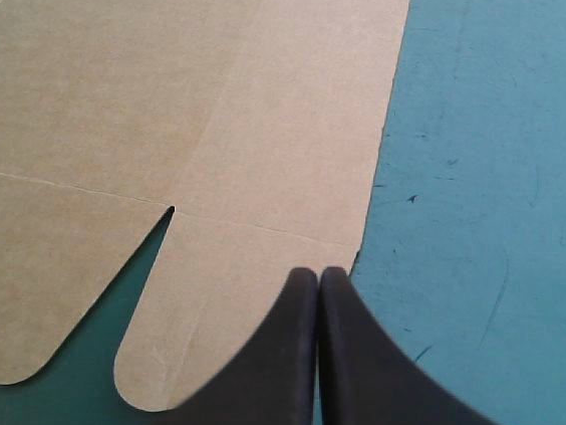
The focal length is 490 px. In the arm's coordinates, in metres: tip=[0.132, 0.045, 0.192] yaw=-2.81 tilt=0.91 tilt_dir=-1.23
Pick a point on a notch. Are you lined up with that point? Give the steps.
Notch: pixel (169, 215)
Going straight down, the gripper lands at: (312, 379)
Offset right in the image ≈ -0.077 m
Offset up in the image ≈ 0.080 m
Image right, in the arm's axes = (cos(yaw), sin(yaw)) = (cos(-2.81), sin(-2.81)) = (-0.946, -0.326)
Image up, in the arm's axes = (-sin(yaw), cos(yaw)) = (0.326, -0.946)
Move = offset right × image right + offset up × image up = -0.077 × (-0.946, -0.326) + 0.080 × (0.326, -0.946) = (0.099, -0.051) m
New position = tip + move = (0.132, 0.045) + (0.099, -0.051) = (0.231, -0.006) m
Distance to move = √(0.099² + (-0.051)²) = 0.111 m
Lined up (within 0.02 m)? 0.111 ≥ 0.02, so no
